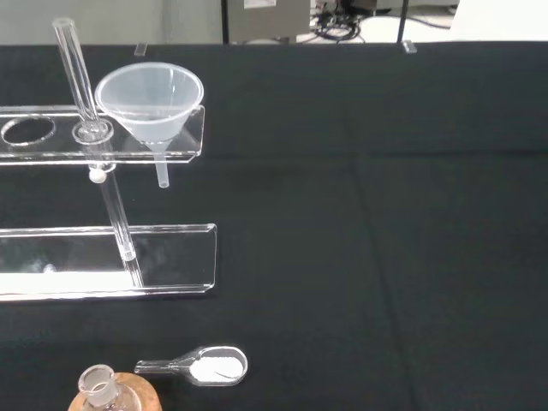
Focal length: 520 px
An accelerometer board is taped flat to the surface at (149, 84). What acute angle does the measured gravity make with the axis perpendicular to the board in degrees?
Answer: 64
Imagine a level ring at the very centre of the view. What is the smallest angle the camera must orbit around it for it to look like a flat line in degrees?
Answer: 44
